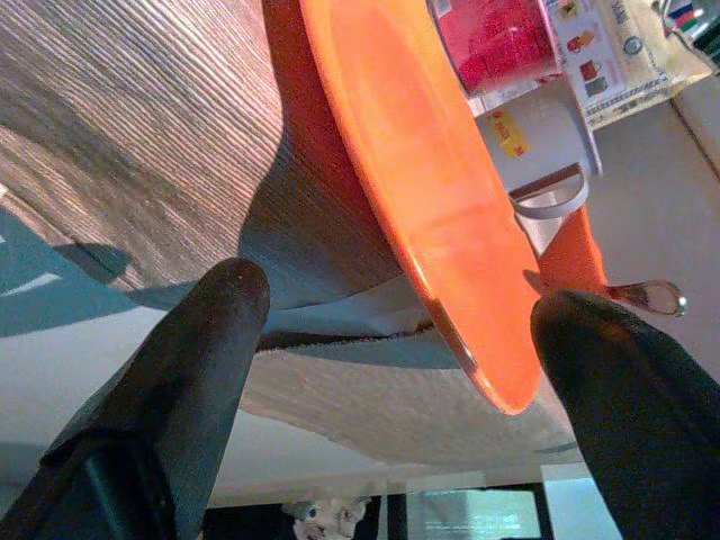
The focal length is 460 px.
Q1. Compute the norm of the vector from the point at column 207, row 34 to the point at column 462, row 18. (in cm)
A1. Approximately 34.6cm

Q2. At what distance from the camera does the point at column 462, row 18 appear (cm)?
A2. Approximately 37.2cm

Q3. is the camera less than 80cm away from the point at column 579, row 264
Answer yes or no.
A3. Yes

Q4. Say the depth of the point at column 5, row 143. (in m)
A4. Approximately 0.117m

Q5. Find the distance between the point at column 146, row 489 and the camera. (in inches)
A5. Approximately 2.3in

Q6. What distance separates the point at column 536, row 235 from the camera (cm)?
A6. Approximately 34.4cm

